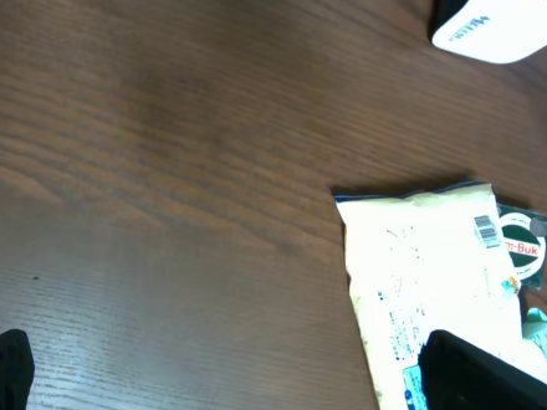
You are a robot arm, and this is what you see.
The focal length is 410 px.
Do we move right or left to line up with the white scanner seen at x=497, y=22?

right

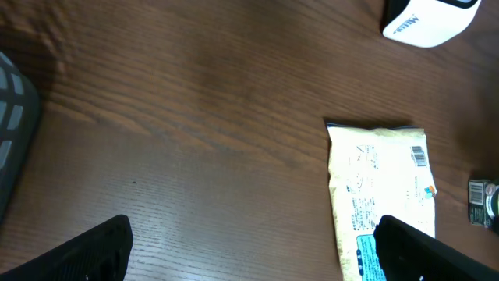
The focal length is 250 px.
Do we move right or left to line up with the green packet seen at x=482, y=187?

right

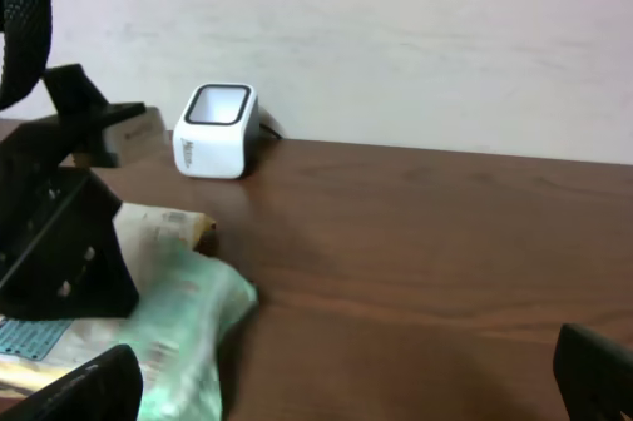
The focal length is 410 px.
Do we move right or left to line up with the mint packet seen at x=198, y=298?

left

